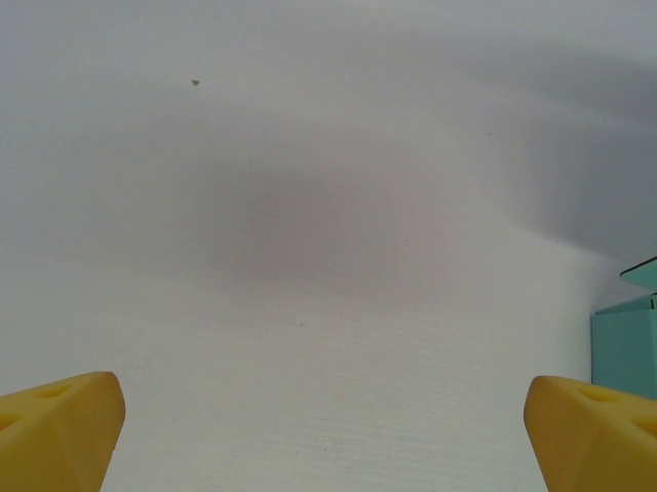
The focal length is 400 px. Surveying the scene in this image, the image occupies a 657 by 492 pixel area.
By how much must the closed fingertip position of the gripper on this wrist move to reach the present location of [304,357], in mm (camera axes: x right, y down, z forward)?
(-13, 25, 122)

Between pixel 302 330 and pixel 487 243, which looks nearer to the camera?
pixel 302 330

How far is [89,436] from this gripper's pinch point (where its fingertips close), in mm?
51

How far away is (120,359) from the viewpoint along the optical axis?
203 mm

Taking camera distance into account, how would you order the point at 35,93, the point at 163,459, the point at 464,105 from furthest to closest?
the point at 464,105 → the point at 35,93 → the point at 163,459

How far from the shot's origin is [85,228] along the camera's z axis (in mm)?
216

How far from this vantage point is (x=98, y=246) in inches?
8.45

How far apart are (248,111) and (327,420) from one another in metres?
0.184

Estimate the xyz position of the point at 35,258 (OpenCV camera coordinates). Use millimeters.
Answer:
(-152, 7, 209)

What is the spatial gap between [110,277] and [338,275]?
0.122 meters

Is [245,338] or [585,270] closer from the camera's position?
[245,338]

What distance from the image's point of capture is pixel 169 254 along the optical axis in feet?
0.718

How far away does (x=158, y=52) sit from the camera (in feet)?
0.813

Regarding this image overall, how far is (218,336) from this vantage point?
21.2 centimetres

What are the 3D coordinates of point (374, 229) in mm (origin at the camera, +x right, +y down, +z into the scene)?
(29, -10, 239)

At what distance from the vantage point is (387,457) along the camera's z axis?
0.683 ft

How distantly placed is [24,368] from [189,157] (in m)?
0.137

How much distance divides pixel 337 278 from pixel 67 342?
0.143 m

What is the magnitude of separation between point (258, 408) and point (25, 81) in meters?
0.229

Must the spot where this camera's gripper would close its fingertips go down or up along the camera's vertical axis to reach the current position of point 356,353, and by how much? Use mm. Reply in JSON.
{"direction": "down", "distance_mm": 24}

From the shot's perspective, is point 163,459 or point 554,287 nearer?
point 163,459

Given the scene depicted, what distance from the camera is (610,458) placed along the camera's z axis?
0.224 feet

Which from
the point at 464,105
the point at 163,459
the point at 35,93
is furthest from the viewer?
the point at 464,105

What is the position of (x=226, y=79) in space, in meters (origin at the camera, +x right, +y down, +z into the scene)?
(-0.061, -0.104, 0.250)

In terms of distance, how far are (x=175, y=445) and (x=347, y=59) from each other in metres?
0.249

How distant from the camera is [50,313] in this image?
203 millimetres

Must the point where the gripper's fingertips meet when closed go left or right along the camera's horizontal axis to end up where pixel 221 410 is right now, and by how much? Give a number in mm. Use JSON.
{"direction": "left", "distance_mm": 55}
